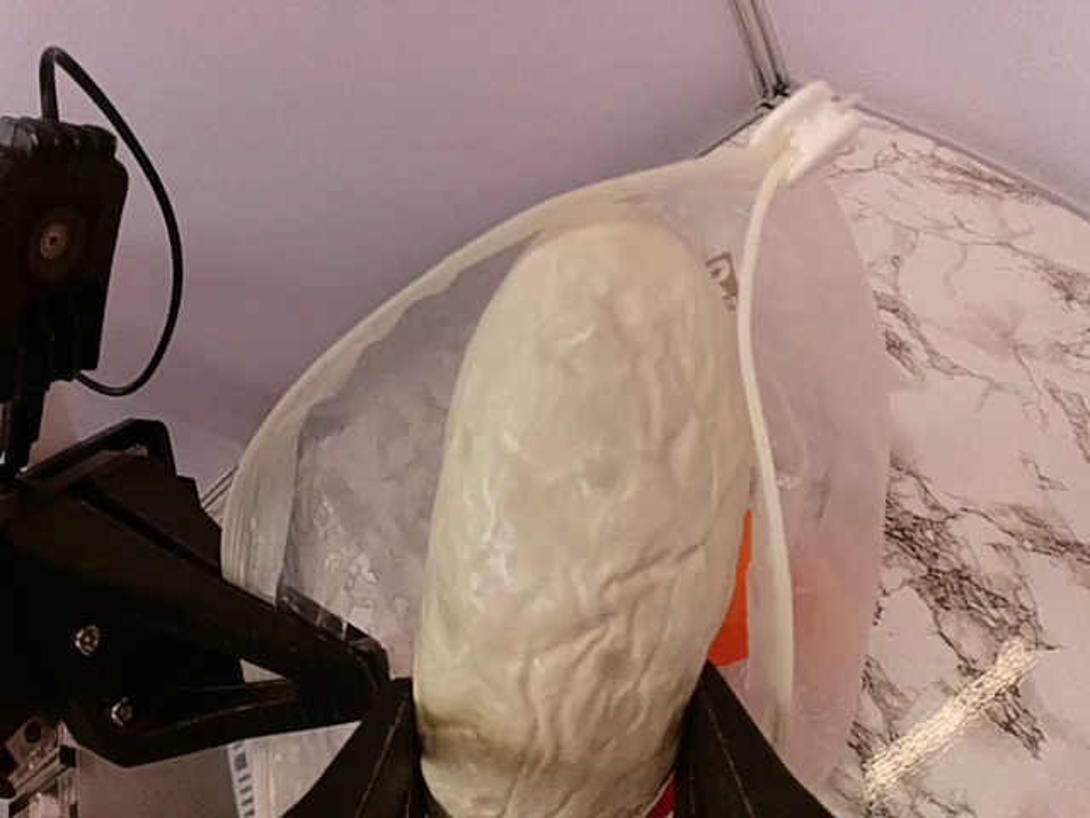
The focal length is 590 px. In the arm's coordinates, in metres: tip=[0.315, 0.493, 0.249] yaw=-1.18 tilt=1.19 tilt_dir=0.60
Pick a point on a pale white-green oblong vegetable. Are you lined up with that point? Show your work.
Pale white-green oblong vegetable: at (579, 513)
Going straight down, the gripper lands at: (537, 702)
Gap right in the image ≈ 0.023 m
Gap up in the image ≈ 0.016 m
Image right, in the arm's axes = (cos(yaw), sin(yaw)) = (cos(-1.18), sin(-1.18)) = (0.381, -0.925)
Image up, in the arm's axes = (-sin(yaw), cos(yaw)) = (0.925, 0.381)
Move = gap right × image right + gap up × image up = 0.023 × (0.381, -0.925) + 0.016 × (0.925, 0.381) = (0.024, -0.015) m
Target = tip + move = (0.315, 0.493) + (0.024, -0.015) = (0.339, 0.478) m
Distance to move = √(0.024² + (-0.015)²) = 0.028 m
Lined up (within 0.02 m)? 0.028 ≥ 0.02, so no
